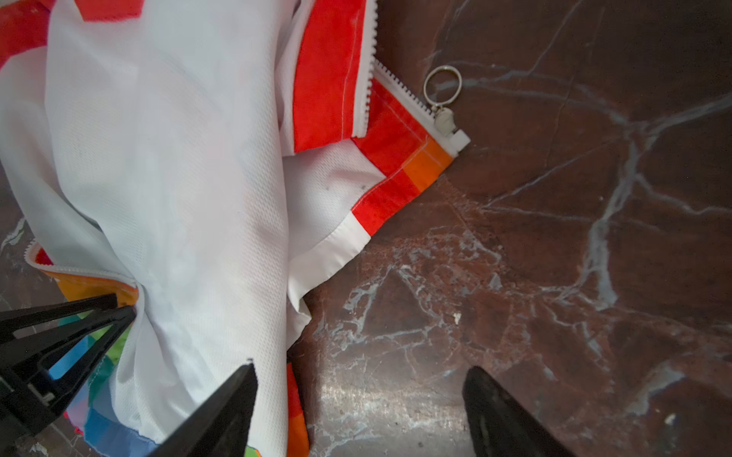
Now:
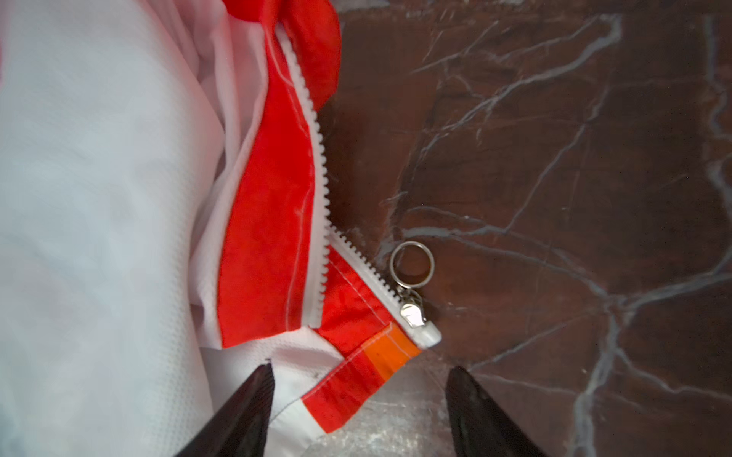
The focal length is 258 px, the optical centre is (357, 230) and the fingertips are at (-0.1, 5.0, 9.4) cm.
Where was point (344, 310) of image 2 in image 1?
[387, 136]
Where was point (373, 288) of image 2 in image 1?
[411, 109]
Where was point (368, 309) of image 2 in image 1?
[407, 131]
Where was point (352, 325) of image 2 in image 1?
[393, 147]
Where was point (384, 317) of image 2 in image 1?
[421, 134]
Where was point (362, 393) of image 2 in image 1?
[400, 199]
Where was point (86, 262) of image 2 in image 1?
[208, 72]
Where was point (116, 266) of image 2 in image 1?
[227, 71]
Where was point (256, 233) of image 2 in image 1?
[323, 45]
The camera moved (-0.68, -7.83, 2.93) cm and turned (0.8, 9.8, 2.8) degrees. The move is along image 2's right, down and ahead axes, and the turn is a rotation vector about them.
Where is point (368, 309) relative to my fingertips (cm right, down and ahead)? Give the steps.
In image 1: (407, 131)
Lens distortion: small, but non-square pixels can throw off triangulation
Depth by eye ≈ 11.4 cm
Right of the camera ≈ 0.5 cm
Down from the camera ≈ 3.3 cm
From the fingertips = (right, down, depth) − fingertips = (0.5, 3.3, 11.4) − (-0.1, 5.0, 9.4) = (0.6, -1.7, 2.0) cm
Between the fingers? no
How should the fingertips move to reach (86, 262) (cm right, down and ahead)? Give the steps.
In image 1: (208, 72)
Lens distortion: small, but non-square pixels can throw off triangulation
Depth by eye ≈ 9.1 cm
Right of the camera = (x − centre x) × depth ÷ focal length = (86 − 357) × 9.1 ÷ 258 = -9.6 cm
Down from the camera = (y − centre y) × depth ÷ focal length = (262 − 230) × 9.1 ÷ 258 = 1.1 cm
From the fingertips = (right, down, depth) − fingertips = (-9.6, 1.1, 9.1) − (-0.1, 5.0, 9.4) = (-9.5, -3.9, -0.3) cm
Between the fingers? no
